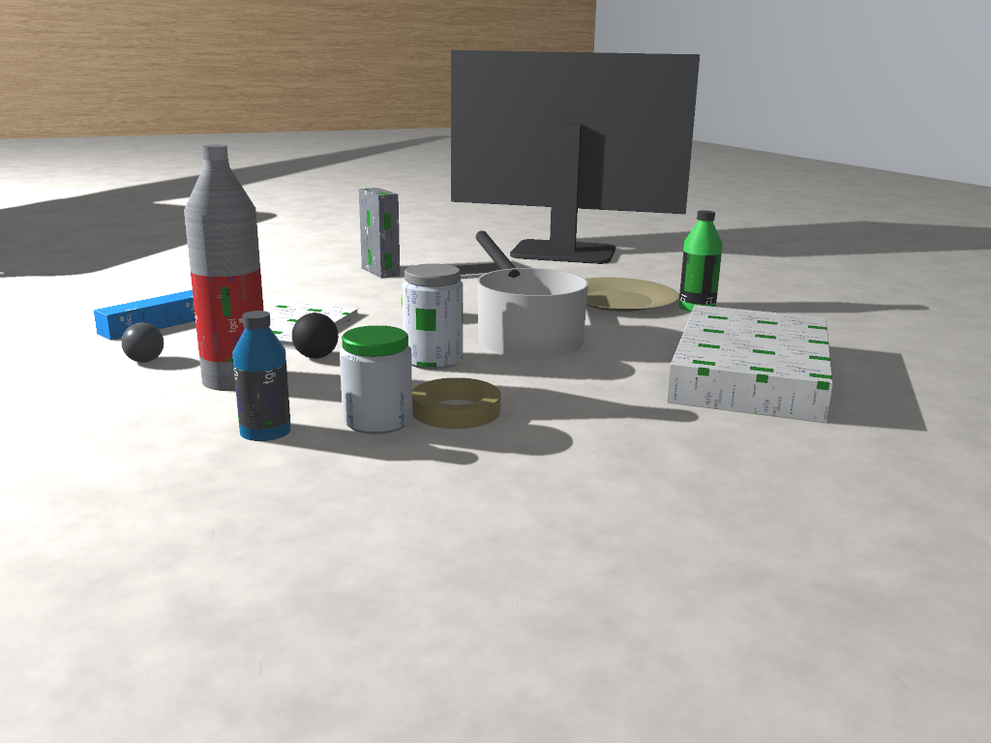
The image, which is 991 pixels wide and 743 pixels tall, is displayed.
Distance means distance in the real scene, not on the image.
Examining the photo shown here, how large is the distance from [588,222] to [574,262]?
47.7cm

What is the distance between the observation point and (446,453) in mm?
1008

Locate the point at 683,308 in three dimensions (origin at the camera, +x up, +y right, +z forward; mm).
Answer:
(112, 332, 1572)

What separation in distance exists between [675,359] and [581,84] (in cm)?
91.2

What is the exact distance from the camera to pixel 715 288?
1.554 m

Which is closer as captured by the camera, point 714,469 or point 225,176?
point 714,469

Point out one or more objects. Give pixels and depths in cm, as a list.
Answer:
- jar (375,379): 102.4 cm
- bottle (701,264): 153.0 cm

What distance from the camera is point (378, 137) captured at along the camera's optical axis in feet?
14.218

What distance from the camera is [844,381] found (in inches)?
49.03

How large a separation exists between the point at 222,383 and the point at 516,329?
16.60 inches

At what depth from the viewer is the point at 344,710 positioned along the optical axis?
0.617m

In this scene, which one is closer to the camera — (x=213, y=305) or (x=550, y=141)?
(x=213, y=305)

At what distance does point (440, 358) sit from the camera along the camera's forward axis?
125.6 cm

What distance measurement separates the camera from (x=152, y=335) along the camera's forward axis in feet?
4.106

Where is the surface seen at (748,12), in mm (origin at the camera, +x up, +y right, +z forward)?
(1616, 1137, 4002)

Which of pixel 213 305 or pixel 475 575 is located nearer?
pixel 475 575

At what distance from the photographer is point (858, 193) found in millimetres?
2877

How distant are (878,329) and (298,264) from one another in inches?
44.03
